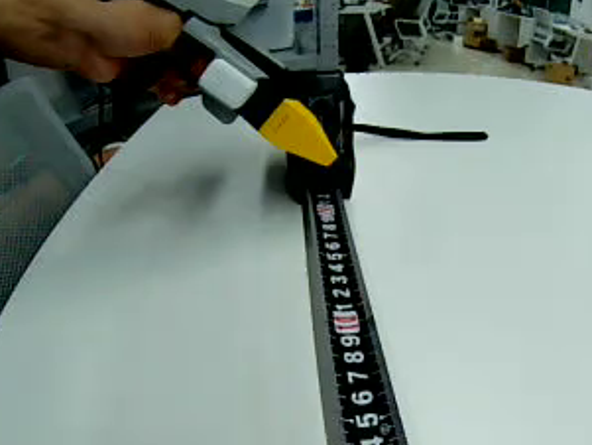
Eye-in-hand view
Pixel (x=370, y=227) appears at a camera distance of 26.0cm.
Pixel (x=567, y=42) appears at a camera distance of 366.2cm.
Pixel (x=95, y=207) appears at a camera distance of 36.0cm.
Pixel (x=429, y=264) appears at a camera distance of 22.2cm.
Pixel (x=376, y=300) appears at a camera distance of 20.4cm.
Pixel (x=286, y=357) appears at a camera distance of 18.1cm.
